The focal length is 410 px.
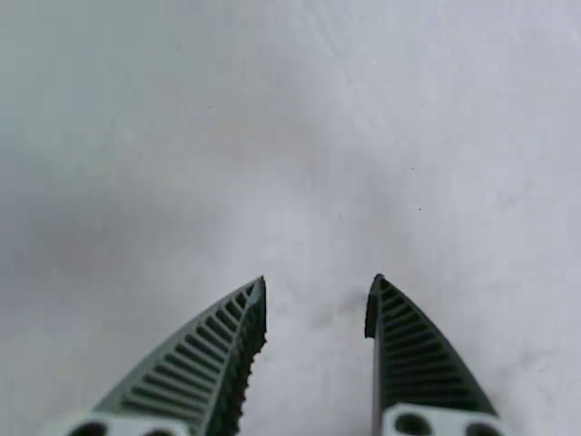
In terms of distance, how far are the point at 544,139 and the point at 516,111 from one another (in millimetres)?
19

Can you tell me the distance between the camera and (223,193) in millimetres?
183

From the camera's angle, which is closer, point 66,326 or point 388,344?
point 388,344

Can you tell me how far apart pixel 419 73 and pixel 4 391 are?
0.231 m

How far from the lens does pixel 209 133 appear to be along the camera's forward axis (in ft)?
0.600

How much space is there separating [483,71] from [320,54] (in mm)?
79

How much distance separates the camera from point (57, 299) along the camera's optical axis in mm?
176

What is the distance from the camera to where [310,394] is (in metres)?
0.186

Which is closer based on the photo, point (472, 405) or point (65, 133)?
point (472, 405)

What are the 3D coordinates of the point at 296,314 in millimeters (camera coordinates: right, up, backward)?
(3, -44, -186)

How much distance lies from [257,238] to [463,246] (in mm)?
97

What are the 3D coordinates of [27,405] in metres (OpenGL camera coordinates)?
(-0.112, -0.080, -0.174)

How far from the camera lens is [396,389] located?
3.38 inches

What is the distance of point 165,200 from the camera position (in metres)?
0.181

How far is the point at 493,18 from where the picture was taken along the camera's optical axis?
0.198 meters

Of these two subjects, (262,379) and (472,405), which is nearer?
(472,405)

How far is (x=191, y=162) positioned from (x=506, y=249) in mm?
153

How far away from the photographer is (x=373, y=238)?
19.0cm

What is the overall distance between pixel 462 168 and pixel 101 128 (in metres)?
0.165

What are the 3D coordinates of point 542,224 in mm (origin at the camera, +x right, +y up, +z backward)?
(122, -3, -199)

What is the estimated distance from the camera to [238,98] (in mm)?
184
